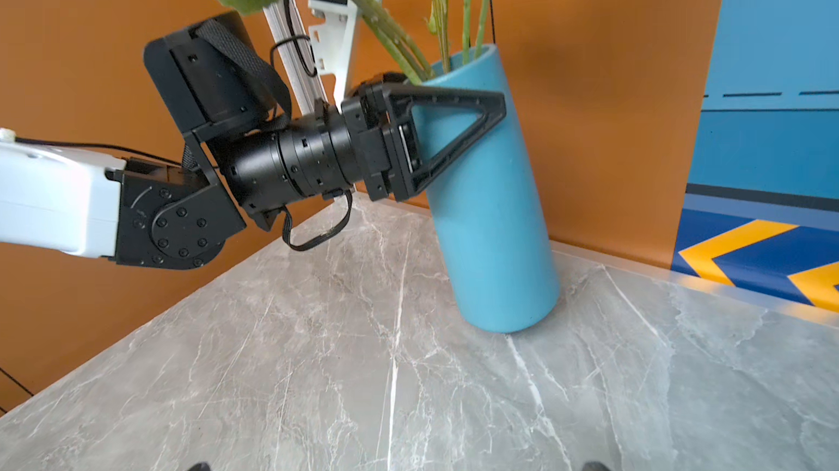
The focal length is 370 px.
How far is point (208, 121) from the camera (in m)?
0.242
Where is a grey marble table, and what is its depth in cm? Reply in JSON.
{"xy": [396, 397], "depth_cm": 34.8}
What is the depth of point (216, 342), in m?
0.492
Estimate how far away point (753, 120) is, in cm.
29.7
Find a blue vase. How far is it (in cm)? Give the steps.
Location: (494, 226)
Endpoints: (430, 206), (534, 179)
Size in the image = sqrt((534 - 430)^2 + (206 - 179)^2) = 107 px
Real size ≈ 8.3 cm
Distance = focal length * real size / size in the image = 370 * 8.3 / 107 = 28.7 cm
